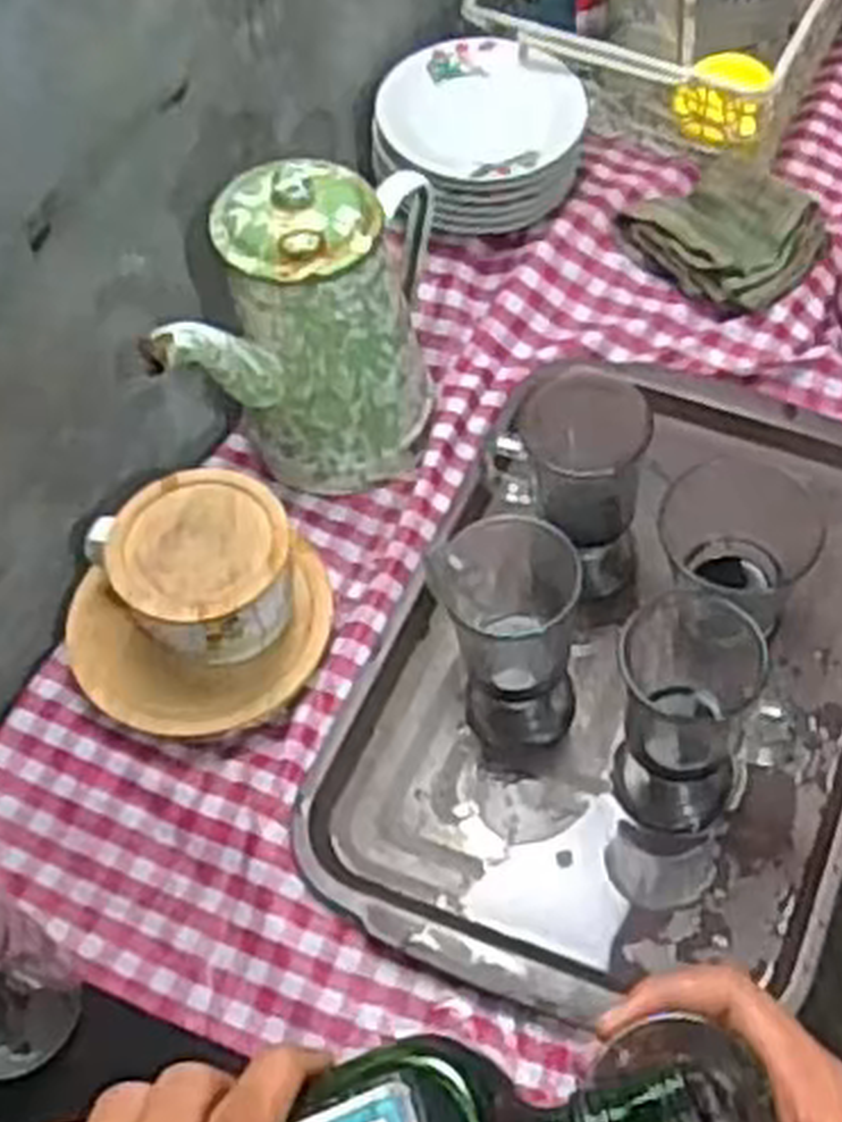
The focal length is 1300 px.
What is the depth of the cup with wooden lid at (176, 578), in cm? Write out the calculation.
Edge pixels: (86, 555), (291, 555)
Real span ≈ 12.3 cm
Span in pixels = 291 - 86 = 205 px
Distance from the camera = focal length × real span / span in pixels = 1300 × 12.3 / 205 = 78.0 cm
